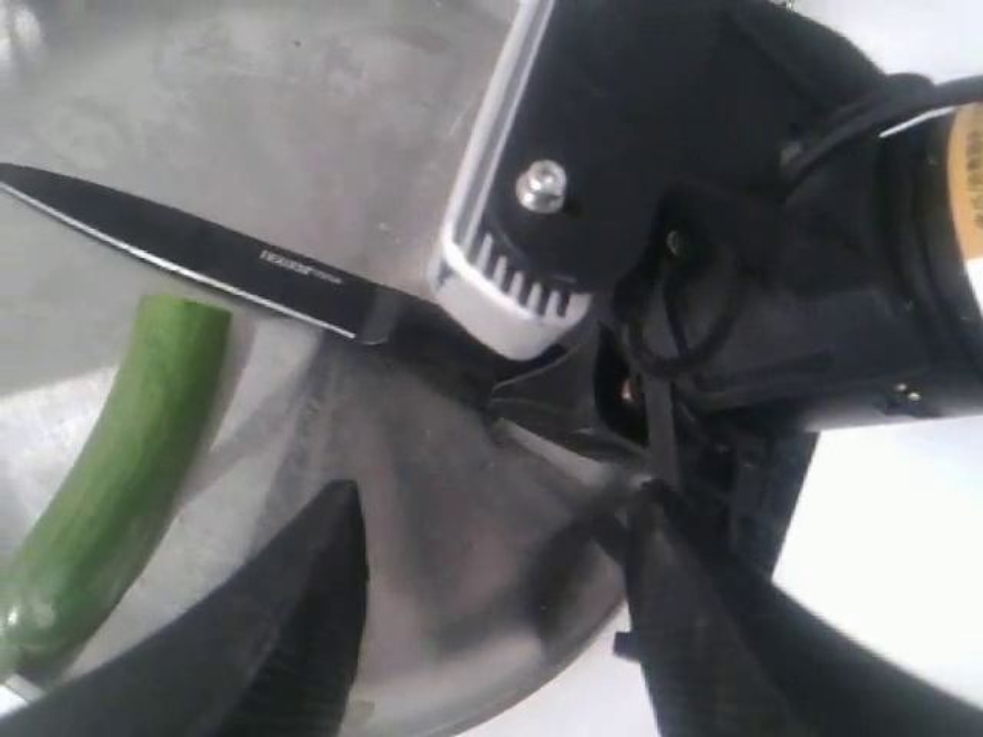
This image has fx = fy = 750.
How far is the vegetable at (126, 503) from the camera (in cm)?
19.8
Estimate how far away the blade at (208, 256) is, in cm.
22.9
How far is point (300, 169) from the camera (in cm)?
25.0
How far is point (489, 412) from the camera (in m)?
0.250
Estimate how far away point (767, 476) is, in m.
0.153
